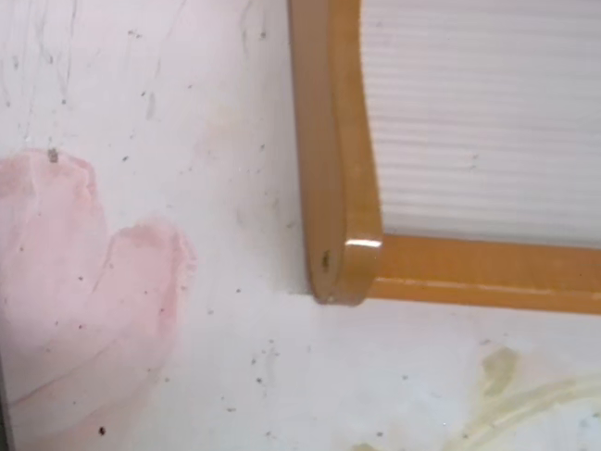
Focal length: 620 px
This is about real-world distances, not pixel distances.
The estimated distance from pixel (254, 82) to pixel (482, 3) is 10.5 centimeters.
By my estimate, pixel (254, 82) is 25.8 centimeters from the camera.
The distance between the camera and pixel (599, 252) comes out to 22.9 centimeters.
Pixel (131, 71) lies at roughly 24.7 centimeters from the camera.
The z-distance from the camera to pixel (437, 245) is 21.3 centimeters.
The estimated depth of pixel (573, 110) from the camera is 28.4 centimeters.
Pixel (482, 3) has a depth from the camera of 30.0 centimeters.
The z-distance from the camera to pixel (521, 43) is 29.5 centimeters.
